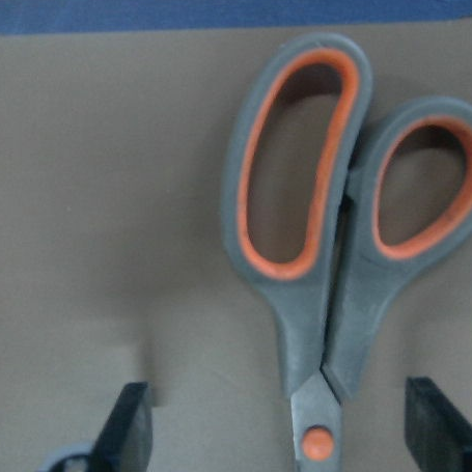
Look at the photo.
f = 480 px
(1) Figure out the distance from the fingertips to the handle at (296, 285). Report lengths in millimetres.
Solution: 45 mm
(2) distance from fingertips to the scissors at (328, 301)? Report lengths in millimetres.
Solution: 41 mm
